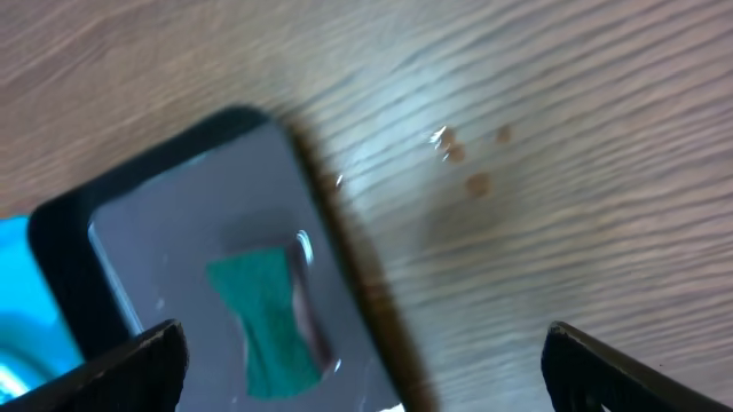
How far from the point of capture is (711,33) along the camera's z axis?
0.19 m

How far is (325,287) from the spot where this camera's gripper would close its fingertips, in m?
0.15

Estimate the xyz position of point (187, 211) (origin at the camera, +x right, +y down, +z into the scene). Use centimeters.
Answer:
(-11.9, 0.5, 25.1)

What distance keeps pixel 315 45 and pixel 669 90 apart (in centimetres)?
19.8

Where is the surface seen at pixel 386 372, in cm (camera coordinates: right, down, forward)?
(1.5, 10.9, 24.1)

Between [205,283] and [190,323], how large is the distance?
1.29 inches

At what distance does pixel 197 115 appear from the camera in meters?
0.24

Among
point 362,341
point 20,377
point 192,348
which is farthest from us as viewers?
point 20,377

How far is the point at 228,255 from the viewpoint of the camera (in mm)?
250

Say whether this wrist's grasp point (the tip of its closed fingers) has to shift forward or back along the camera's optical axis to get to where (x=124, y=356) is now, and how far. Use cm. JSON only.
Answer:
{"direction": "back", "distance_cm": 2.3}

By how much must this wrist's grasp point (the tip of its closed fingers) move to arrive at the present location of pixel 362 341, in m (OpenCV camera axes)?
(0.000, 0.054, 0.146)

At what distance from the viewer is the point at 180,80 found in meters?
0.24

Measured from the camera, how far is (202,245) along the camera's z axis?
0.25 meters

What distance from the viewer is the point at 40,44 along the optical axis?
0.26 m

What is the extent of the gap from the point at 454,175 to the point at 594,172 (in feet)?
0.26

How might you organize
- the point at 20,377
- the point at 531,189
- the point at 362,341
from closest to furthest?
the point at 531,189
the point at 362,341
the point at 20,377

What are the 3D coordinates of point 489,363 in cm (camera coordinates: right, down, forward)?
(8.0, 10.0, 23.3)

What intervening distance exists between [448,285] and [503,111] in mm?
109

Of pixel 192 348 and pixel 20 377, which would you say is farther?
pixel 20 377

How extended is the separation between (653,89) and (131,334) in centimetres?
36.8

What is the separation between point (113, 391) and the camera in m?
0.07

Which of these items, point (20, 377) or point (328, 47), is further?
point (20, 377)

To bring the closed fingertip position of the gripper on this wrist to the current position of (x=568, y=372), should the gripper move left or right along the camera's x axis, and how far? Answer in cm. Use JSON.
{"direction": "right", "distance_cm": 4.7}

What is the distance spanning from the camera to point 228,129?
0.737 ft

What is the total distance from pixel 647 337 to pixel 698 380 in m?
0.04

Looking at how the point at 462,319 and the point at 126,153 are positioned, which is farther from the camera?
the point at 126,153

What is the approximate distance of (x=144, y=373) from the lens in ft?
0.26
